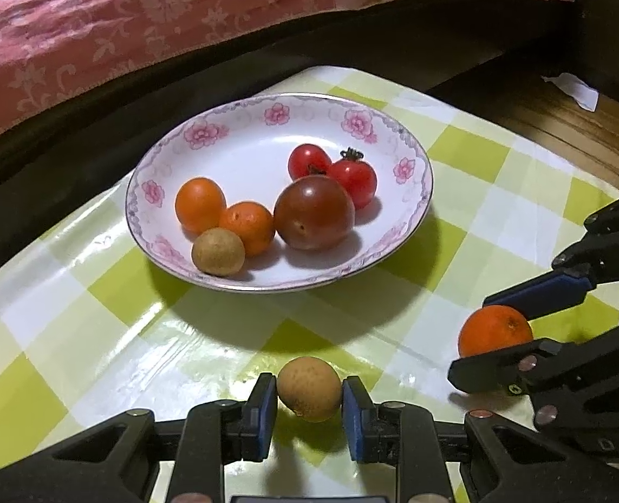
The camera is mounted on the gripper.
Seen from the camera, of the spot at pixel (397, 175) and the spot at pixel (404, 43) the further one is the spot at pixel (404, 43).
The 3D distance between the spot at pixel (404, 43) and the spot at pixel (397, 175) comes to 332 mm.
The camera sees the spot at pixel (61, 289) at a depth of 213 mm.
